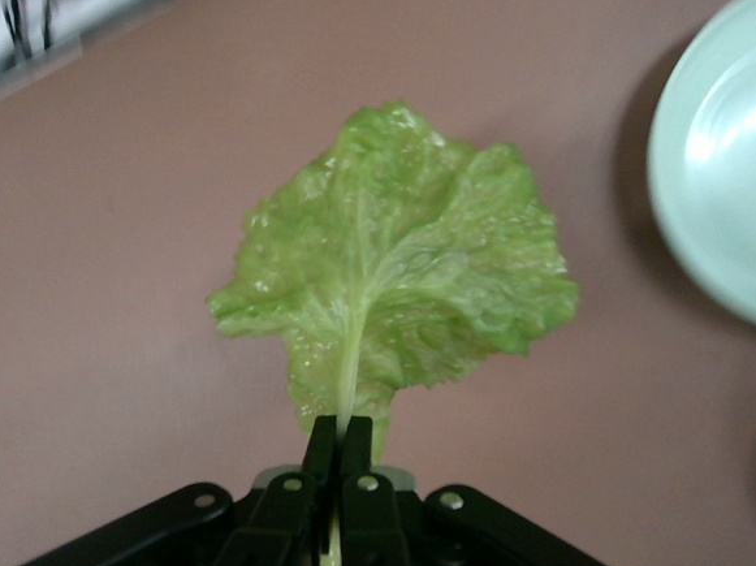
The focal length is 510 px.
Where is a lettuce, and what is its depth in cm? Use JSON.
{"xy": [402, 262], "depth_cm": 16.2}
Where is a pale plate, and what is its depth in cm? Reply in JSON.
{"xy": [717, 134], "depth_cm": 29.2}
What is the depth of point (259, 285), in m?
0.170
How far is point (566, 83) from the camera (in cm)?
31.0
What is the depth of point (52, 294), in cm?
34.8
